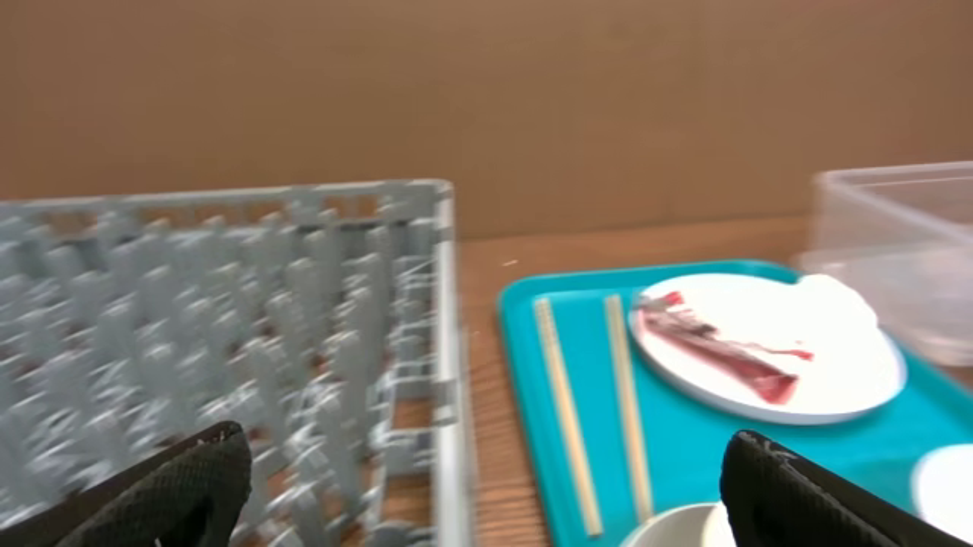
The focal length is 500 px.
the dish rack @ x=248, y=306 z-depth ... 41.7 cm
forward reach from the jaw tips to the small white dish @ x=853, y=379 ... 21.9 cm
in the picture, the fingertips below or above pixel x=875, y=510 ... above
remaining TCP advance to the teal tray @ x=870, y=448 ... 15.9 cm
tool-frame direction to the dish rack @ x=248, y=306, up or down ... down
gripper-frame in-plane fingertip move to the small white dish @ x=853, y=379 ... right: 26.9 cm; down: 15.5 cm
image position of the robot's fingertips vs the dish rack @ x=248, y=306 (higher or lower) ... lower
